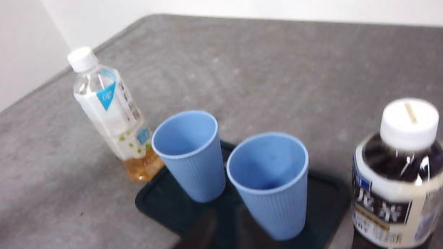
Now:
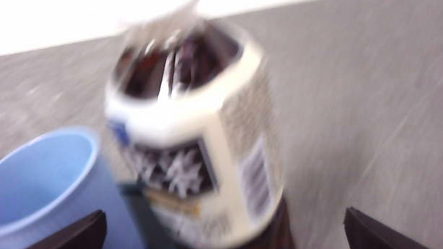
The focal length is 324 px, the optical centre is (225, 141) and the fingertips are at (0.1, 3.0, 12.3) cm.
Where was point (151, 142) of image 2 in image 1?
[383, 197]
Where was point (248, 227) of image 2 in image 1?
[411, 243]
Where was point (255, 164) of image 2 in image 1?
[430, 216]
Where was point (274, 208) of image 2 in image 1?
[427, 237]
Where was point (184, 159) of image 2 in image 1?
[396, 208]
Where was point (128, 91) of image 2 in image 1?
[377, 169]
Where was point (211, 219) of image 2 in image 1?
[393, 233]
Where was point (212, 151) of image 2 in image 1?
[413, 209]
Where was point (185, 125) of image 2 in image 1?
[405, 196]
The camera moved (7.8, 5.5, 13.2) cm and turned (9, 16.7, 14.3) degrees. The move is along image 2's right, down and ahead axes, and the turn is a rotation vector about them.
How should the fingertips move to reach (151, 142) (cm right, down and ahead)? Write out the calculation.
Same point in image 1: (383, 197)
Lens distortion: small
With the camera's turn undone = (383, 197) rotated by (-9, -16.7, -14.3) degrees = (296, 215)
Parallax in x = 296 − 151 = 145 px
Pixels from centre = 296 − 225 = 71 px
Depth = (focal length × move right − pixels from centre × move ahead) / parallax = (324 × 7.8 − 71 × 13.2) / 145 = (2527.2 − 937.2) / 145 = 1590 / 145 = 11.0 cm
Right of the camera = (x − centre x) × depth / focal length = (151 − 225) × 11.0 / 324 = -2.5 cm
Down from the camera = (y − centre y) × depth / focal length = (142 − 141) × 11.0 / 324 = 0.0 cm
From the fingertips = (right, down, depth) − fingertips = (-2.5, 0.0, 11.0) − (0.1, 3.0, 12.3) = (-2.6, -3.0, -1.3) cm
Between the fingers? no
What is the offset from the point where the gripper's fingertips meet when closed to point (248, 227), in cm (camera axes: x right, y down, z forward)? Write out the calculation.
Same point in image 1: (411, 243)
Lens distortion: small
With the camera's turn undone = (411, 243) rotated by (-9, -16.7, -14.3) degrees = (330, 250)
Parallax in x = 330 − 248 = 82 px
Pixels from centre = 330 − 225 = 105 px
Depth = (focal length × move right − pixels from centre × move ahead) / parallax = (324 × 7.8 − 105 × 13.2) / 82 = (2527.2 − 1386) / 82 = 1141.2 / 82 = 13.9 cm
Right of the camera = (x − centre x) × depth / focal length = (248 − 225) × 13.9 / 324 = 1.0 cm
Down from the camera = (y − centre y) × depth / focal length = (227 − 141) × 13.9 / 324 = 3.7 cm
From the fingertips = (right, down, depth) − fingertips = (1.0, 3.7, 13.9) − (0.1, 3.0, 12.3) = (0.9, 0.7, 1.6) cm
Between the fingers? maybe
